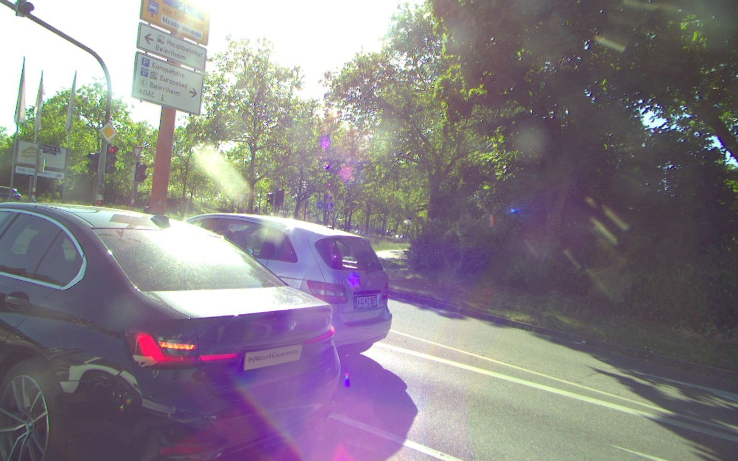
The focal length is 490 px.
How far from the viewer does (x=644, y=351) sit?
380 inches

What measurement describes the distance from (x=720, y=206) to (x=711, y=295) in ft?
13.0

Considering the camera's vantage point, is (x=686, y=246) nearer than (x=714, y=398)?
No

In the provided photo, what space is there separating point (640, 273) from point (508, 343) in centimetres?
564

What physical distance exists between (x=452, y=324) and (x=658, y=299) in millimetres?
5392

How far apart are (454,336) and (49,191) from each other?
72.9 m

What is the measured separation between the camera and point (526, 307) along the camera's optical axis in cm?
1289

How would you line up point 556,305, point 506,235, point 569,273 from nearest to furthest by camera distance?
point 556,305
point 569,273
point 506,235

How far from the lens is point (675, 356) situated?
9.44 metres

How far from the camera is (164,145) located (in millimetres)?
52559

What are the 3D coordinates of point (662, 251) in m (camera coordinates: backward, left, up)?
(-13.39, -7.63, -0.52)

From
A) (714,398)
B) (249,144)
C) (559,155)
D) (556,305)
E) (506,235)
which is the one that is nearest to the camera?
(714,398)

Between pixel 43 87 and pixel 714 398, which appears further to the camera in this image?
pixel 43 87

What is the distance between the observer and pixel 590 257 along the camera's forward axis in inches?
546

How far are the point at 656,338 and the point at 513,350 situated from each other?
14.7ft

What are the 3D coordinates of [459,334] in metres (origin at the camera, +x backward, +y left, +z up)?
(-9.22, -1.66, -1.86)

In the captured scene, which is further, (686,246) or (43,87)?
(43,87)

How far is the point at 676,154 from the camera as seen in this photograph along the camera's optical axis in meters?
11.4

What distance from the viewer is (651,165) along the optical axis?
47.9 feet

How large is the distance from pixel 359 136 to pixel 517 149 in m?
17.9

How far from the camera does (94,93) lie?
126 ft

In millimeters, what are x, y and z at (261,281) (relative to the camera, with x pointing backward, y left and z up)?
(-3258, 736, -336)

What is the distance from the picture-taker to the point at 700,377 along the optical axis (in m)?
8.60
